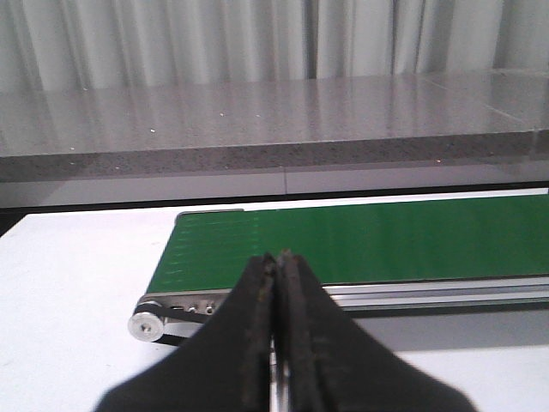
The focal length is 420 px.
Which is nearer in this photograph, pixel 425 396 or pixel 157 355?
pixel 425 396

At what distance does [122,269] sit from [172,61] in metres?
0.853

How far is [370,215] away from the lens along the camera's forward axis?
1.507ft

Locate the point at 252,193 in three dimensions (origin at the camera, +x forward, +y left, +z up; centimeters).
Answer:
(67.6, 3.6, -1.1)

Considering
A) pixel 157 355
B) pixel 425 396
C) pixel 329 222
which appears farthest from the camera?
pixel 329 222

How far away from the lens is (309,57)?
1225 mm

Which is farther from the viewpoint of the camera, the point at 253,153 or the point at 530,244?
the point at 253,153

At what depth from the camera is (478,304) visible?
0.355 meters

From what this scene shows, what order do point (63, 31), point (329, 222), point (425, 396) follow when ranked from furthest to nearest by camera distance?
point (63, 31), point (329, 222), point (425, 396)

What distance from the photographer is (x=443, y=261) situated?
1.206ft

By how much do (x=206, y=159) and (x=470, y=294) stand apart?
41.8cm

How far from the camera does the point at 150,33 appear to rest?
1.186m

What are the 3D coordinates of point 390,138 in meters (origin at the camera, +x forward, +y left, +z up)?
(0.630, -0.173, 0.072)

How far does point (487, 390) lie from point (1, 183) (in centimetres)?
69.6

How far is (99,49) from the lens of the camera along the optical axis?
1.190m

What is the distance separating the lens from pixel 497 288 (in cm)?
34.6

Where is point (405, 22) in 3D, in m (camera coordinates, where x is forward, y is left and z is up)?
(1.184, -0.364, 0.458)

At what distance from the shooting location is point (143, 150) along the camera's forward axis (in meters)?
0.638

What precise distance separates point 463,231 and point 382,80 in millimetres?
814

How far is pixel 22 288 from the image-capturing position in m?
0.486

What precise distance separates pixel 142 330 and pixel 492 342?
29.8 cm

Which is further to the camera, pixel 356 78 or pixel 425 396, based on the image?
pixel 356 78

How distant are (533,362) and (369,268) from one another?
5.96 inches
